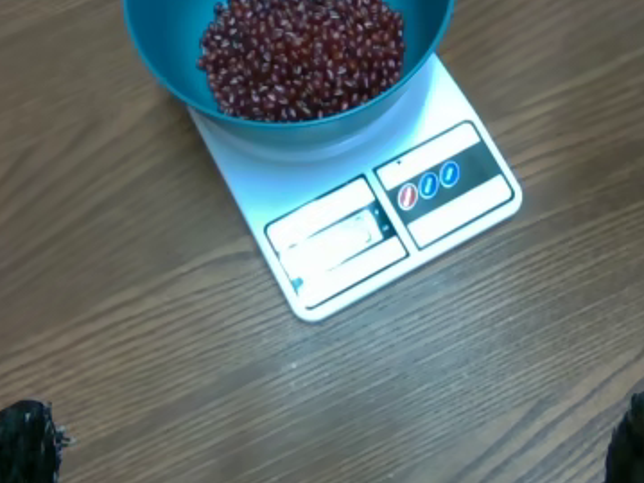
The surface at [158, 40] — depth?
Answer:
Around 12.3 inches.
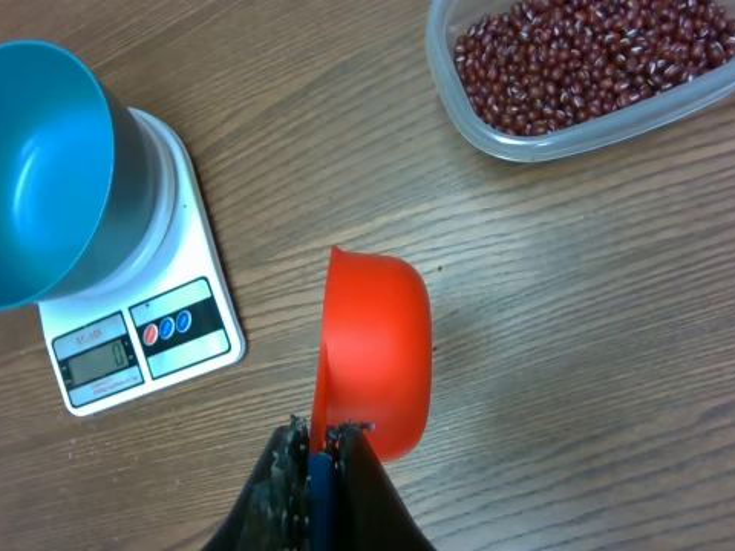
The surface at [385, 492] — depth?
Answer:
Around 2.7 inches.
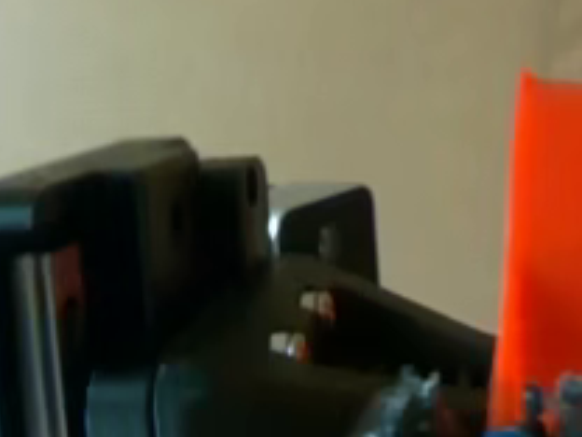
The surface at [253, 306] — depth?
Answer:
Around 6.4 inches.
